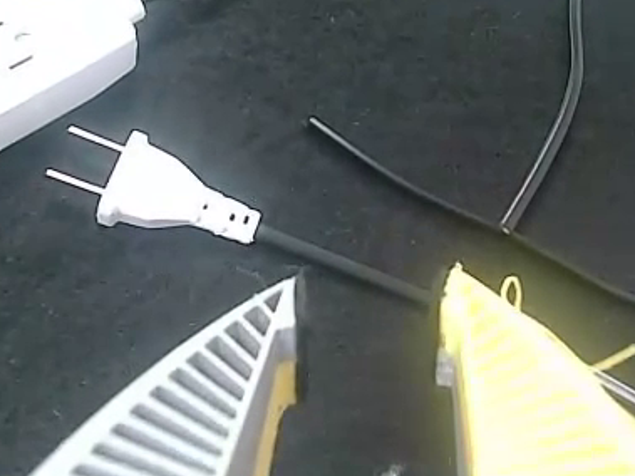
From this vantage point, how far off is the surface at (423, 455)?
19.5 centimeters
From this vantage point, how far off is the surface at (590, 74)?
25.6 centimeters
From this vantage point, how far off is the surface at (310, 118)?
22.3 centimeters
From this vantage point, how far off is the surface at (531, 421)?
9.4 centimeters
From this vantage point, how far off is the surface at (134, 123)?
21.5 centimeters
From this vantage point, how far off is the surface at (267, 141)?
22.1 centimeters
